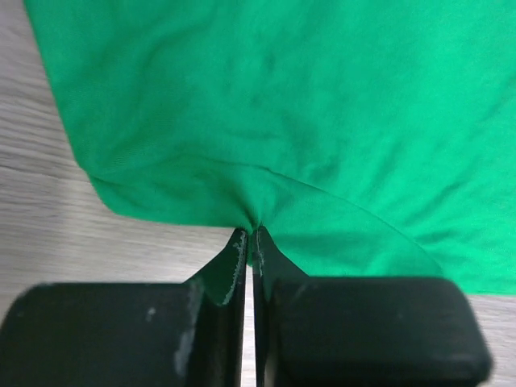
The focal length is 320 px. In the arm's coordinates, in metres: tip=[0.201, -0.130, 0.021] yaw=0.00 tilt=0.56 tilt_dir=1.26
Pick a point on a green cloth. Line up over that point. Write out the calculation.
Green cloth: pixel (348, 126)
Where the gripper would land: (248, 226)
Gap right in the image ≈ 0.047 m
Gap up in the image ≈ 0.048 m
Image right, in the arm's axes = (cos(yaw), sin(yaw)) = (cos(0.00), sin(0.00)) = (1.000, 0.000)
Image up, in the arm's axes = (-sin(yaw), cos(yaw)) = (0.000, 1.000)
Move = gap right * image right + gap up * image up = 0.047 * (1.000, 0.000) + 0.048 * (0.000, 1.000) = (0.047, 0.048) m
Goal = tip + move = (0.201, -0.130) + (0.047, 0.048) = (0.248, -0.082) m
Length of the move = sqrt(0.047^2 + 0.048^2) = 0.067 m
Lined up already (within 0.02 m)? 0.067 >= 0.02, so no
